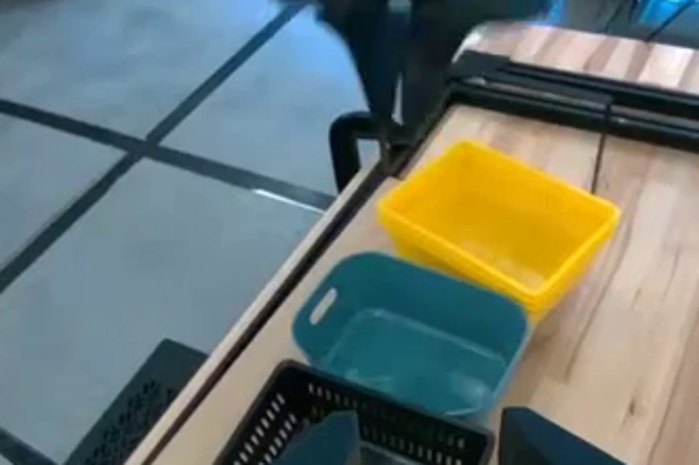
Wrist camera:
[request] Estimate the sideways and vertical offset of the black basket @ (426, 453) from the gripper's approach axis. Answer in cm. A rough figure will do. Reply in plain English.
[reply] The in-plane displacement from the gripper axis to the black basket @ (426, 453) amounts to 3 centimetres to the right and 19 centimetres down.
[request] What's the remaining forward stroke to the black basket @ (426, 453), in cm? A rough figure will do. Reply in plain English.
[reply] The approach-axis offset between the TCP and the black basket @ (426, 453) is 31 centimetres.
